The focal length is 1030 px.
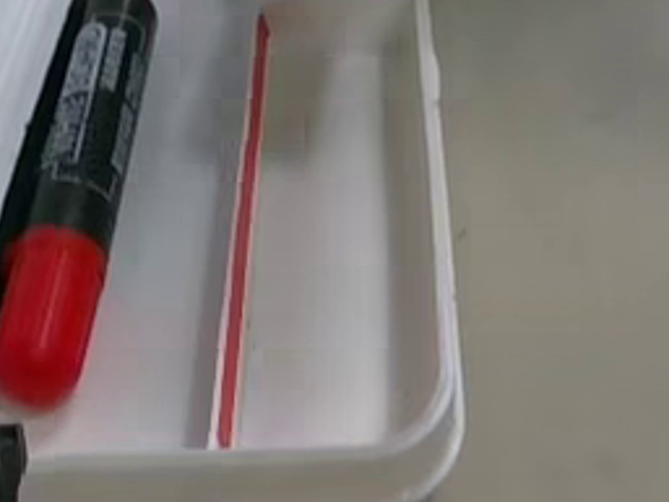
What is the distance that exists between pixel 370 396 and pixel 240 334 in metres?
0.027

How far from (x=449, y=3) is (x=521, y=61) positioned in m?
0.029

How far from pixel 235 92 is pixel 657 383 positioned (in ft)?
0.377

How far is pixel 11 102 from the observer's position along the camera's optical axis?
0.208m

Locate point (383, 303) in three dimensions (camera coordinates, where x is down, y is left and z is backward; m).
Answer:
(0.009, -0.009, -0.181)

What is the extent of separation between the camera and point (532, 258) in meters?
0.186

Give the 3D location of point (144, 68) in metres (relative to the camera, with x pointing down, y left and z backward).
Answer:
(-0.038, 0.041, -0.224)

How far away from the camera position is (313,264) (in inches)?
7.45

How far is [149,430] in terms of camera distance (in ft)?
0.550

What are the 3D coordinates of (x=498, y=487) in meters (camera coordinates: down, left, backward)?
(0.036, -0.025, -0.153)

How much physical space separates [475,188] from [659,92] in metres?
0.049

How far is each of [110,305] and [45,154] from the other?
35mm

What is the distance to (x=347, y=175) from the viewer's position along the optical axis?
206 mm

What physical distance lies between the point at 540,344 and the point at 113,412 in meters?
0.073

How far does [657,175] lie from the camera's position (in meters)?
0.200

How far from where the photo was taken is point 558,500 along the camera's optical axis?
150 millimetres

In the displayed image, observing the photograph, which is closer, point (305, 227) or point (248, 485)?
point (248, 485)

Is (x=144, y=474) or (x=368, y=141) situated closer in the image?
(x=144, y=474)

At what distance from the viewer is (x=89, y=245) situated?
0.183 meters

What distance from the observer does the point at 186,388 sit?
6.78 inches
